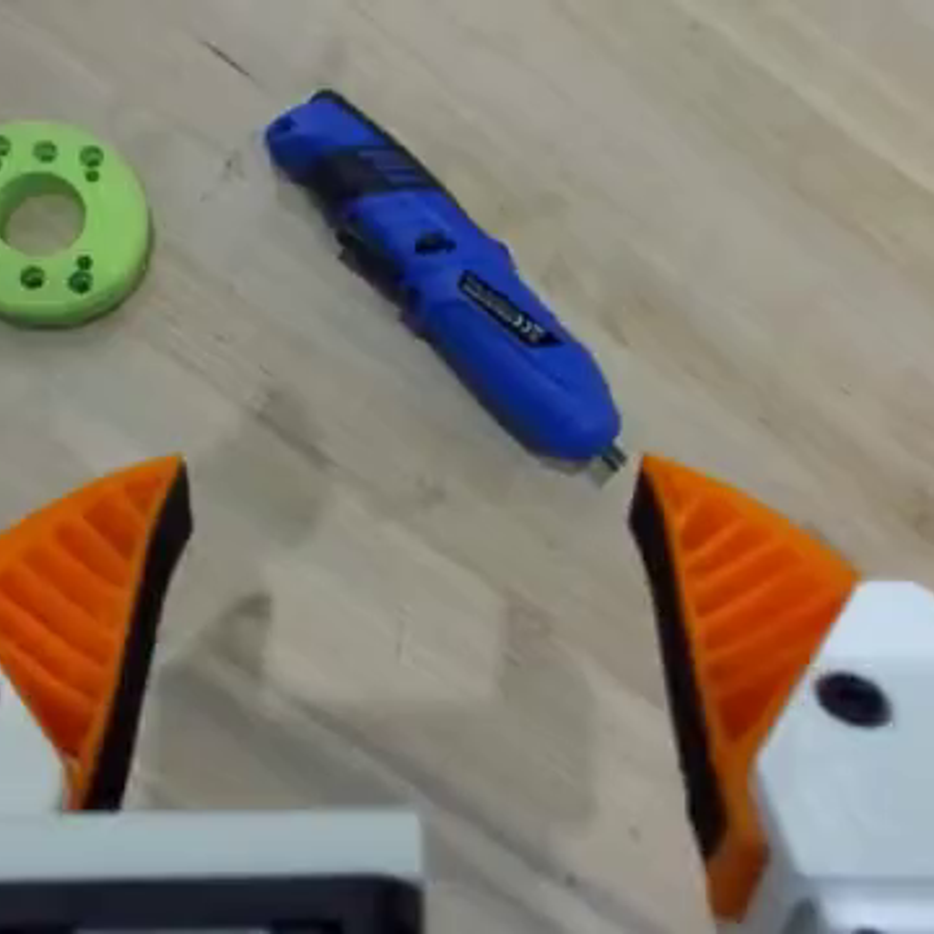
The lime-green disc sits 415 mm from the camera.
The distance from the screwdriver located at [437, 273] to the lime-green disc located at [42, 227] is 173 mm.
The distance between the lens and the screwdriver is 405 mm.
The screwdriver has a width of 54 mm.
